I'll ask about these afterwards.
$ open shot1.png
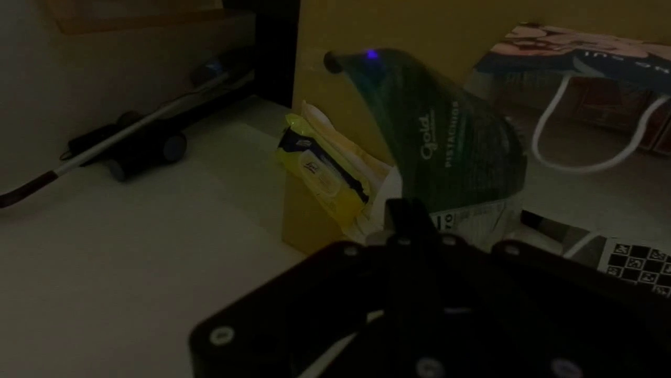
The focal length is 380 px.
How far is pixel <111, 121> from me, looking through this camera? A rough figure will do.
Roughly 1114 mm
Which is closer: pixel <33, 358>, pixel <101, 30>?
Pixel <33, 358>
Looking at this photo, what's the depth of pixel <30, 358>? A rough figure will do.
Roughly 658 mm
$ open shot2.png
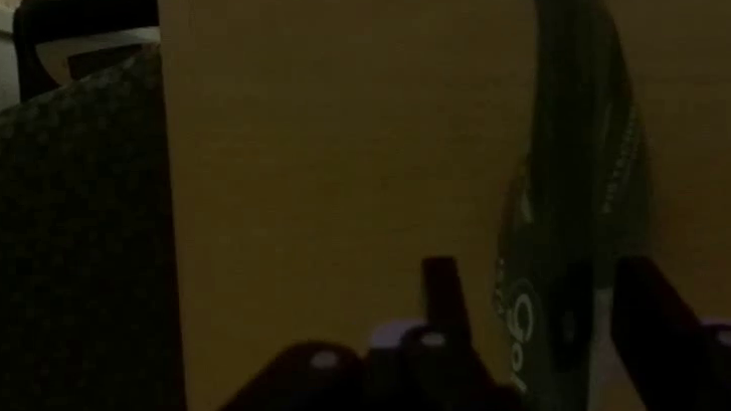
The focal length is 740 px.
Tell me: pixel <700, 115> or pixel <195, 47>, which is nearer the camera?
Pixel <700, 115>
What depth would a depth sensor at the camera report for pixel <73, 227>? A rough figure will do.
Roughly 741 mm
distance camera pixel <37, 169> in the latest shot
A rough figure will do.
Roughly 758 mm
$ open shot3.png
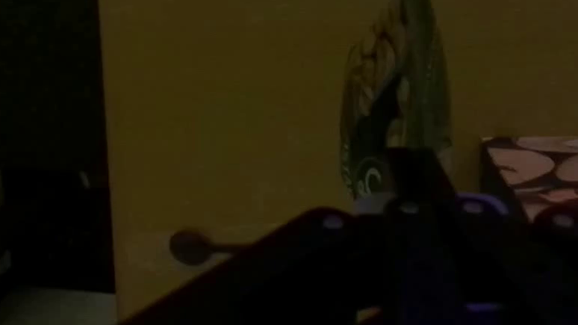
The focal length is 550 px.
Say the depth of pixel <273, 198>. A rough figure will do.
Roughly 524 mm
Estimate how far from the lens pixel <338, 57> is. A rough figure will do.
Roughly 482 mm
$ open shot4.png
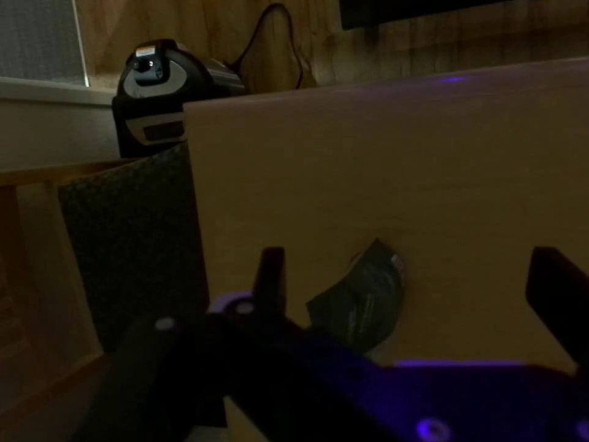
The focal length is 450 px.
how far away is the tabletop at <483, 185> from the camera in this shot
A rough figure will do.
Roughly 411 mm
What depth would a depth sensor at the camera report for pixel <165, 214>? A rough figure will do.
Roughly 885 mm
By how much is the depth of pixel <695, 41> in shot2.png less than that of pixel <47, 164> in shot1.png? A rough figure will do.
708 mm
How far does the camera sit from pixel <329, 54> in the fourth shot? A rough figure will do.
Roughly 1200 mm
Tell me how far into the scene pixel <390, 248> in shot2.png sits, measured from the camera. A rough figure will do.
Roughly 351 mm
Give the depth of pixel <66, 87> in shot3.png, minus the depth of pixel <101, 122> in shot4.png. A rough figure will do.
-445 mm
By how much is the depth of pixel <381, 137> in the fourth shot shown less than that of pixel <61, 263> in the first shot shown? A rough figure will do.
382 mm
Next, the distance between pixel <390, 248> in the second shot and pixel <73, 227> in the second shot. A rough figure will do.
Roughly 491 mm
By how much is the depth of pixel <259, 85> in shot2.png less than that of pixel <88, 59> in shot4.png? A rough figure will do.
1075 mm
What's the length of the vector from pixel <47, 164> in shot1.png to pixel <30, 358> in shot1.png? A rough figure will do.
Roughly 562 mm
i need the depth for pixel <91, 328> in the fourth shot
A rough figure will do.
Roughly 1037 mm
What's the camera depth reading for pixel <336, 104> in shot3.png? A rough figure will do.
Roughly 493 mm
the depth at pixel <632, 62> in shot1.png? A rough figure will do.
Roughly 334 mm
